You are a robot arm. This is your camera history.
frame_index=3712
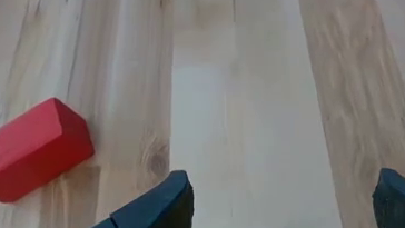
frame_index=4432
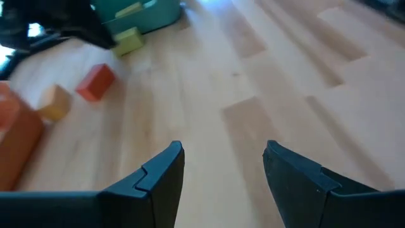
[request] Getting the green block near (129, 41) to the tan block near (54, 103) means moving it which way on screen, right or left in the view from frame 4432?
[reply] Left.
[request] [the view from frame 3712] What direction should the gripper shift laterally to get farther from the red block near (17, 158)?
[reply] Right.
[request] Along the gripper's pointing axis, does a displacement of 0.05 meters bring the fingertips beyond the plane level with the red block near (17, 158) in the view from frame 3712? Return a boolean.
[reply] False
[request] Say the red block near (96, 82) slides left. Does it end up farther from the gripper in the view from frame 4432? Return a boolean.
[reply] True
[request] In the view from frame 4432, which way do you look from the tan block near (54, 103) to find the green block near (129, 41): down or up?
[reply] Up.
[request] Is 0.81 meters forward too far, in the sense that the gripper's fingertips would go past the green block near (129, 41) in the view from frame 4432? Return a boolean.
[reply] True
